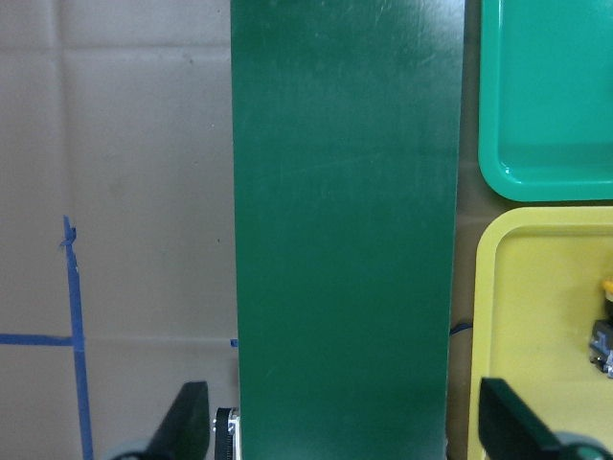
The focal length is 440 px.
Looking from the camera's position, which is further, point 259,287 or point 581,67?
point 581,67

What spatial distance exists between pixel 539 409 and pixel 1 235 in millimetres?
497

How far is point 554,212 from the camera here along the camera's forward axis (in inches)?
13.08

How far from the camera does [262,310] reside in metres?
0.310

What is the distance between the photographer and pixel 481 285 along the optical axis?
0.346m

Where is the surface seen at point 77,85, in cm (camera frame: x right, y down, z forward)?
(-19.5, -11.7, 36.5)

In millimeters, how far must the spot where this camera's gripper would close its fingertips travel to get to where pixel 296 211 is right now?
158

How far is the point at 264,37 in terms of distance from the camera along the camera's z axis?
28.3cm

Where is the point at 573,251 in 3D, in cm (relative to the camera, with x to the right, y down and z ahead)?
(21.5, 2.0, 36.5)

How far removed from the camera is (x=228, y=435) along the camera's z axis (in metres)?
0.348

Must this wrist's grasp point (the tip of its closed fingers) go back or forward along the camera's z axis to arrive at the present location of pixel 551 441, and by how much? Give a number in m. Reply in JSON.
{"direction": "back", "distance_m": 0.049}

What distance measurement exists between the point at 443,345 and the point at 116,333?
0.923 ft

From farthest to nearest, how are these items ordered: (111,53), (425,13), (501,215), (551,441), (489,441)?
(111,53) → (501,215) → (425,13) → (489,441) → (551,441)

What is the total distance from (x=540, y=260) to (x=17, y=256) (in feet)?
1.478

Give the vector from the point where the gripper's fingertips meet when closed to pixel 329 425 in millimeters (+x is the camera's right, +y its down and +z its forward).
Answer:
(1, 84, 162)

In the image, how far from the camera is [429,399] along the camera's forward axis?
315 millimetres

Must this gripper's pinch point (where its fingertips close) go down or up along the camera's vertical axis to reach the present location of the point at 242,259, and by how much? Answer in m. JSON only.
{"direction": "up", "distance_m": 0.038}

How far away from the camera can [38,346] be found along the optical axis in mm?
401

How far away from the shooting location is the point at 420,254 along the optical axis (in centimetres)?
30.1

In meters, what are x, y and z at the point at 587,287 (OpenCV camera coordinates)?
(0.230, 0.051, 0.369)

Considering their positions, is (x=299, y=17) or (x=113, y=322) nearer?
(x=299, y=17)

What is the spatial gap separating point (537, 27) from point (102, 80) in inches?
13.73

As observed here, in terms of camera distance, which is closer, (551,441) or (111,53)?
(551,441)

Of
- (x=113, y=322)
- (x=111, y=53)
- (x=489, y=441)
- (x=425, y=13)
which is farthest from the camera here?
(x=113, y=322)

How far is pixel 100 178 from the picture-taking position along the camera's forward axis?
37.6cm

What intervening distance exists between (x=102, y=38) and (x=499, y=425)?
0.384 meters

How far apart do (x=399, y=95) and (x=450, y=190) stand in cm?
7.1
